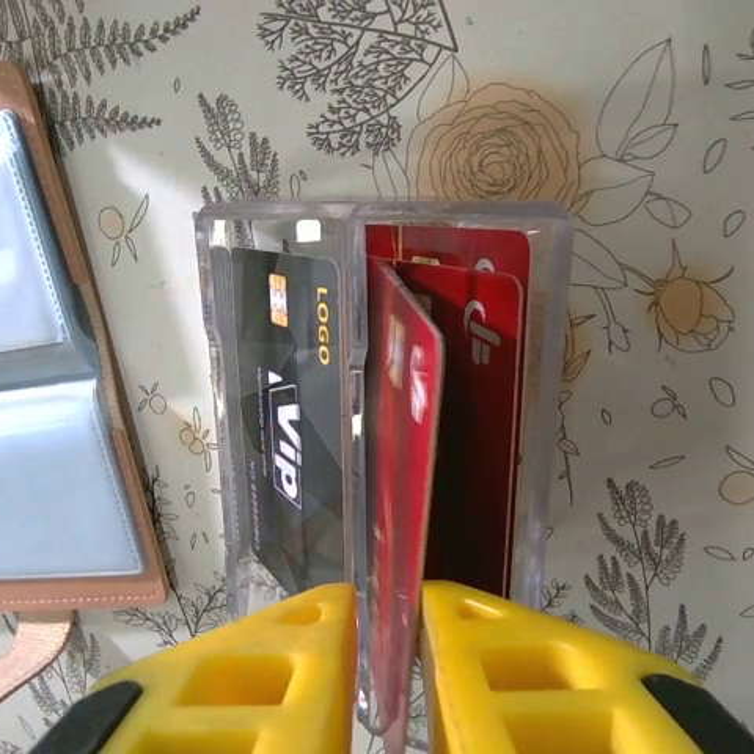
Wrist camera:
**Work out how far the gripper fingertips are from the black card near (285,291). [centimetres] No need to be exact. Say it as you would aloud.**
Seven centimetres

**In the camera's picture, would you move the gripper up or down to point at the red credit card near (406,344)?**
Up

